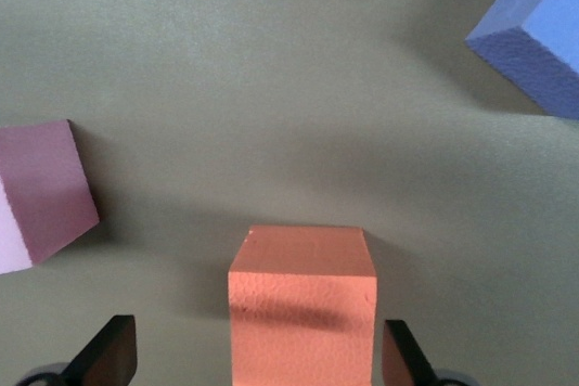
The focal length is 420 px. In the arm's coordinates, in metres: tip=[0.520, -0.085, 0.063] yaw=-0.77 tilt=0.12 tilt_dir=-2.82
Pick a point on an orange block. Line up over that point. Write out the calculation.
Orange block: pixel (303, 326)
Going straight down, the gripper lands at: (262, 328)
Error right in the picture ≈ 0.017 m
Error up in the picture ≈ 0.001 m
Picture right, in the arm's axes = (cos(yaw), sin(yaw)) = (cos(-0.77), sin(-0.77)) = (0.718, -0.696)
Picture up, in the arm's axes = (-sin(yaw), cos(yaw)) = (0.696, 0.718)
Move = error right · picture right + error up · picture up = 0.017 · (0.718, -0.696) + 0.001 · (0.696, 0.718) = (0.013, -0.011) m
Target = tip + move = (0.520, -0.085) + (0.013, -0.011) = (0.533, -0.096) m
Length of the move = √(0.013² + (-0.011)²) = 0.017 m
Lined up already (within 0.02 m)? 0.017 < 0.02, so yes
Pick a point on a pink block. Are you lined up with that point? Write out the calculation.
Pink block: pixel (1, 214)
Going straight down, the gripper lands at: (262, 328)
Error right in the picture ≈ -0.106 m
Error up in the picture ≈ 0.049 m
Picture right, in the arm's axes = (cos(yaw), sin(yaw)) = (cos(-0.77), sin(-0.77)) = (0.718, -0.696)
Picture up, in the arm's axes = (-sin(yaw), cos(yaw)) = (0.696, 0.718)
Move = error right · picture right + error up · picture up = -0.106 · (0.718, -0.696) + 0.049 · (0.696, 0.718) = (-0.042, 0.109) m
Target = tip + move = (0.520, -0.085) + (-0.042, 0.109) = (0.478, 0.024) m
Length of the move = √((-0.042)² + 0.109²) = 0.117 m
Lined up (within 0.02 m)? 0.117 ≥ 0.02, so no
